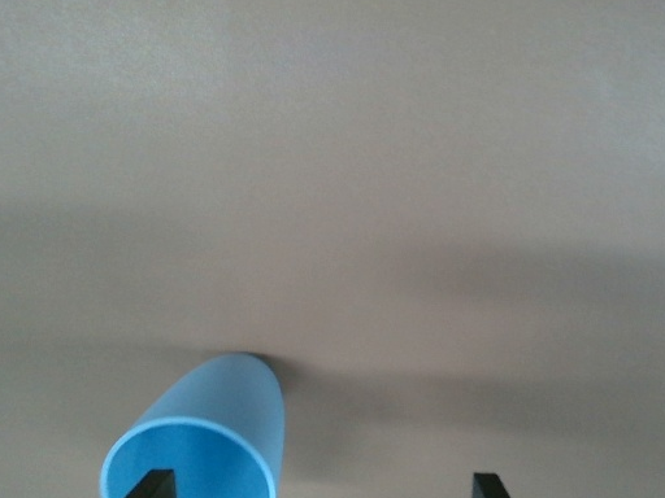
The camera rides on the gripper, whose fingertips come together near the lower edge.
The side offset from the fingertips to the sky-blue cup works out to 6.9 cm left.
